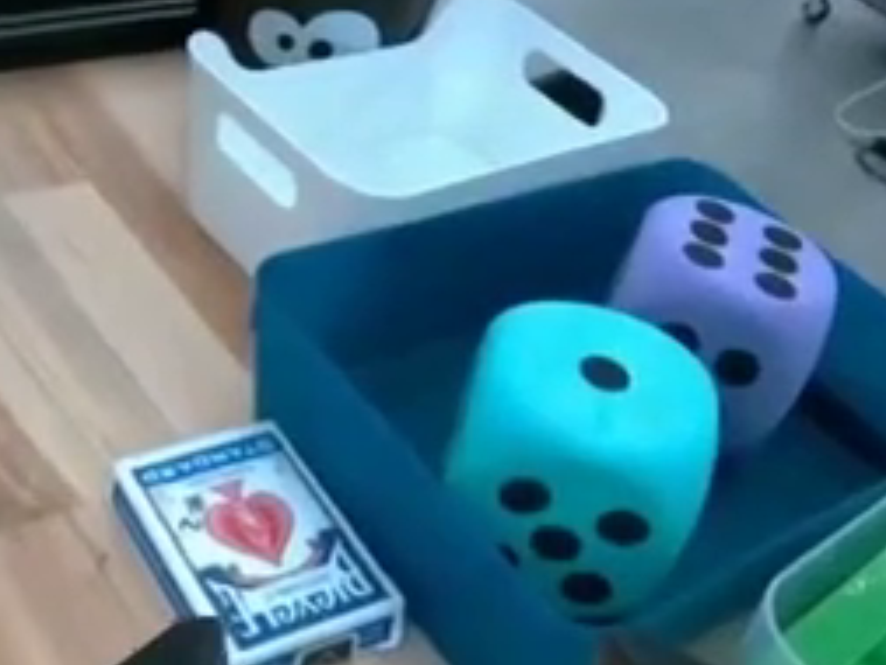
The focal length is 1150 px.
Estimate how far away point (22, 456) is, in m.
0.415
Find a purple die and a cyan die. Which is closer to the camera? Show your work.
Purple die: at (737, 295), depth ≈ 42.3 cm
Cyan die: at (590, 453), depth ≈ 34.9 cm
Compare the depths: 34.9 < 42.3
Answer: cyan die
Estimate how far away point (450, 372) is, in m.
0.484
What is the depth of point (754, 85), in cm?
283.5
